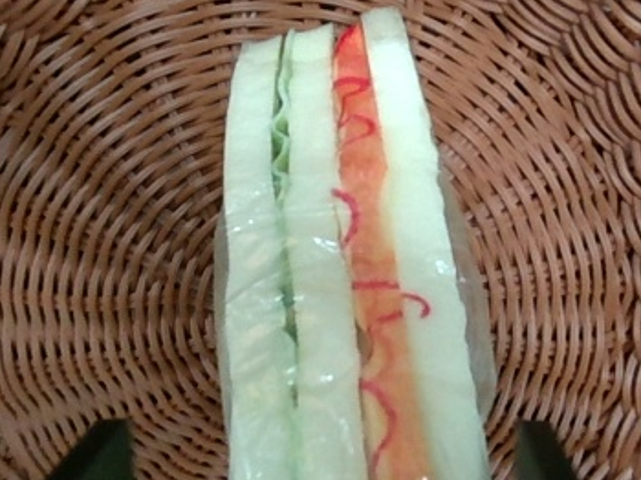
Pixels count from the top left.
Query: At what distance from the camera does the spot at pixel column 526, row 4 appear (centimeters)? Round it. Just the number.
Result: 19
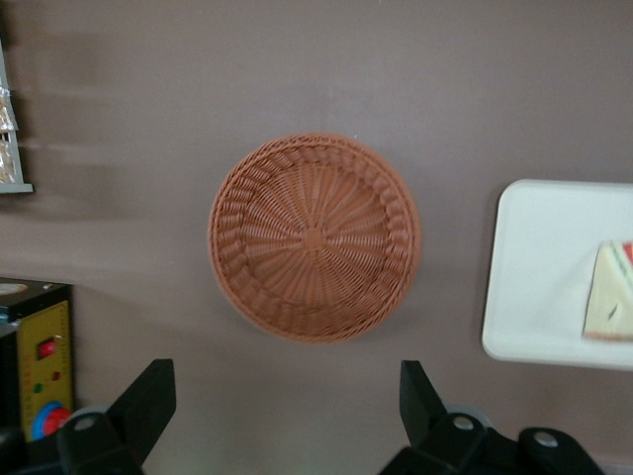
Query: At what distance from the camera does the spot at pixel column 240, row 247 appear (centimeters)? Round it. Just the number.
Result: 57
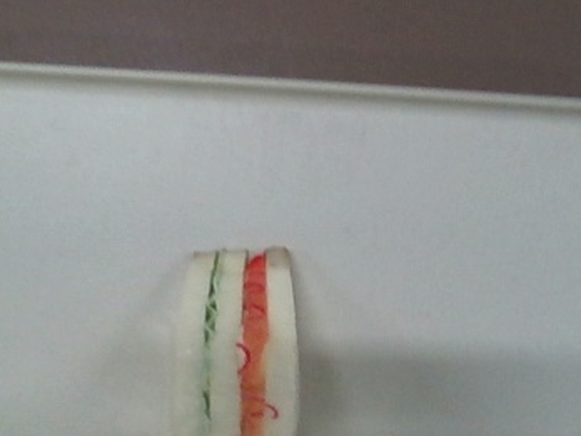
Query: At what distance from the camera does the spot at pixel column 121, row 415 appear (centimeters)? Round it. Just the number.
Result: 31
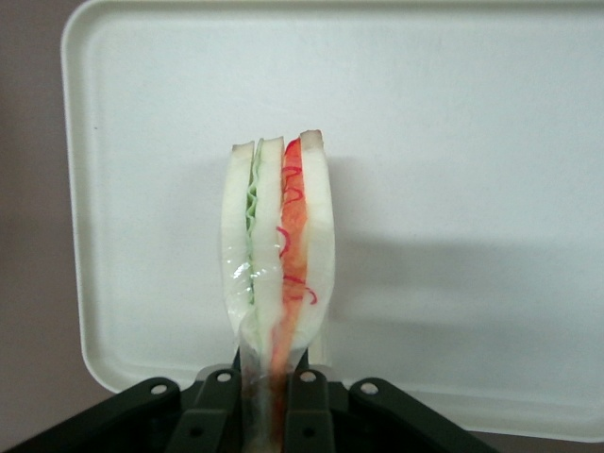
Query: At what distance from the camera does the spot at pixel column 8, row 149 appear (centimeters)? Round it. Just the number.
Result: 26
